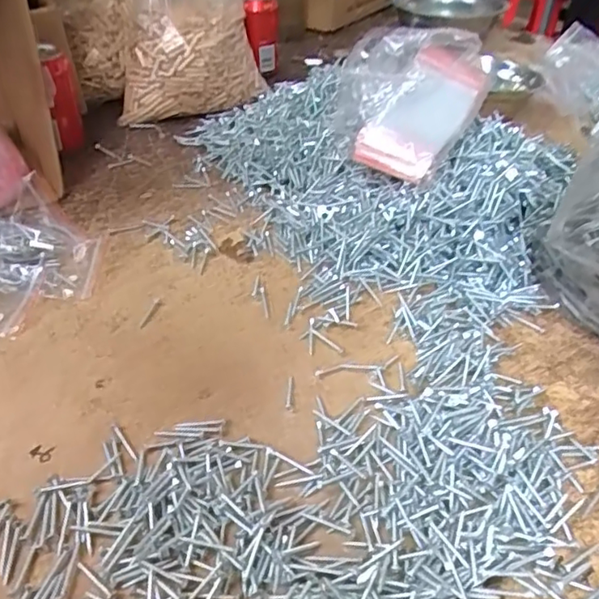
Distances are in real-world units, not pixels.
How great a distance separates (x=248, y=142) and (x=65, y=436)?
42.4 centimetres

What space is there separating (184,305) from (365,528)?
9.59 inches

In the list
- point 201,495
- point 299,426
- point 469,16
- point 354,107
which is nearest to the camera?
point 201,495

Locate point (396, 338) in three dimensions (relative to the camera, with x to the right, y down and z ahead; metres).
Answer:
(0.078, 0.032, 0.468)

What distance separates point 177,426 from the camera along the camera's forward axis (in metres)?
0.396

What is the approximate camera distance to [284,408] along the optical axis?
0.411m

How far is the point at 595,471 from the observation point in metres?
0.382

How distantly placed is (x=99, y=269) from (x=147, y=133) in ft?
1.017

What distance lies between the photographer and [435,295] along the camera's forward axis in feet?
1.651

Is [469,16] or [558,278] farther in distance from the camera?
[469,16]

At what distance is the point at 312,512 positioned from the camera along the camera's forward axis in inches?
13.78

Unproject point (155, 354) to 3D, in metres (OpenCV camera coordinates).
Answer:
(-0.112, 0.042, 0.451)

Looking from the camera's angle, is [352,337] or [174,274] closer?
[352,337]

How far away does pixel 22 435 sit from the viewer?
38.8 centimetres

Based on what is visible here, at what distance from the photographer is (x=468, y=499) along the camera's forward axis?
0.350m

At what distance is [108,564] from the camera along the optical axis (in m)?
0.323

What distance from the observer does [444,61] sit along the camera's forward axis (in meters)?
0.599

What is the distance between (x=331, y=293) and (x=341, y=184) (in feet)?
0.490

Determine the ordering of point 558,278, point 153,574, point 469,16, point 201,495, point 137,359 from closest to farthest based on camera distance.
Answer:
point 153,574 < point 201,495 < point 137,359 < point 558,278 < point 469,16

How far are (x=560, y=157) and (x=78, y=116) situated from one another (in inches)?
21.38

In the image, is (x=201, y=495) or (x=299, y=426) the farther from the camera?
(x=299, y=426)

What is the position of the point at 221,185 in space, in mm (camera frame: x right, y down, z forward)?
(-88, -128, 655)

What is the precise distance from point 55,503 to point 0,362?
0.464ft
